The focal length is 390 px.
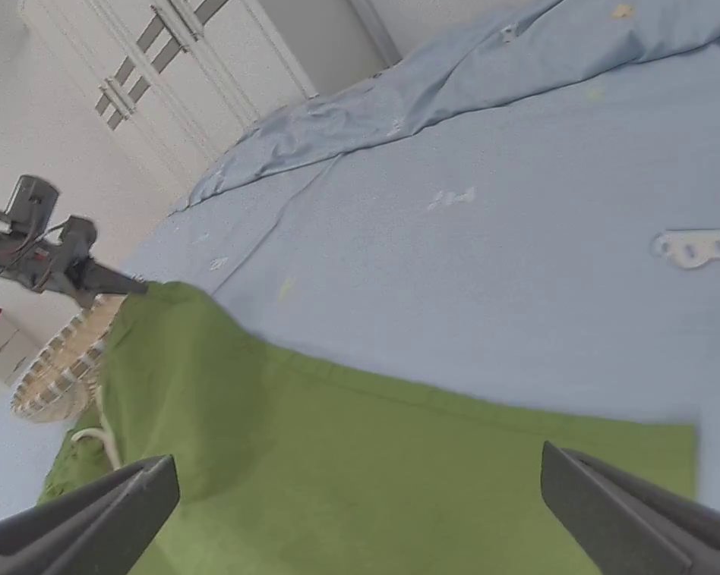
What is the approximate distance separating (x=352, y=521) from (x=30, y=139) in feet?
10.001

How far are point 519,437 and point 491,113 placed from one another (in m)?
0.447

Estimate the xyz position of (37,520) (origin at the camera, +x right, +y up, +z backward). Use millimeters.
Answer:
(-54, -40, -49)

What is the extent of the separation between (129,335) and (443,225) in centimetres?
32.8

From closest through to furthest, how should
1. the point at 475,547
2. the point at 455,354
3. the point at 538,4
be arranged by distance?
the point at 475,547, the point at 455,354, the point at 538,4

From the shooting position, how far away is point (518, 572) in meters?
0.127

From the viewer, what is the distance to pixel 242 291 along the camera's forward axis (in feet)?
1.592

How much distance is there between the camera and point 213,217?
88.8 cm

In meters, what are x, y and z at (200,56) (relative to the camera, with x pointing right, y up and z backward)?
(-0.635, 0.919, -1.349)

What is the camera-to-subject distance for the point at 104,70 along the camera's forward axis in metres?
1.648

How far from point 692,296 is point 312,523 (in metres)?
0.238

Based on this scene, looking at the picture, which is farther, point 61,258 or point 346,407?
point 61,258

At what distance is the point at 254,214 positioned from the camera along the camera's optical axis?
2.309 feet

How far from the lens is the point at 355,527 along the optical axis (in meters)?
0.174

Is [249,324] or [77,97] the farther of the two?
[77,97]

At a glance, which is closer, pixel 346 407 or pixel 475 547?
pixel 475 547

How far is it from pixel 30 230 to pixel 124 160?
2.319 m

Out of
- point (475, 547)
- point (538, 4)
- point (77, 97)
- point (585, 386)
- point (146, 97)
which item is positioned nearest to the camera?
point (475, 547)

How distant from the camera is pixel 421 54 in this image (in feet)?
2.306

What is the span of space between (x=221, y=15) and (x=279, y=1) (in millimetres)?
221

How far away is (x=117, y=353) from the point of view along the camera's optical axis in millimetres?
343

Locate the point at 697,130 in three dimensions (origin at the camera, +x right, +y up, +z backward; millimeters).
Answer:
(288, 128, -256)

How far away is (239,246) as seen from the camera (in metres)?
0.614
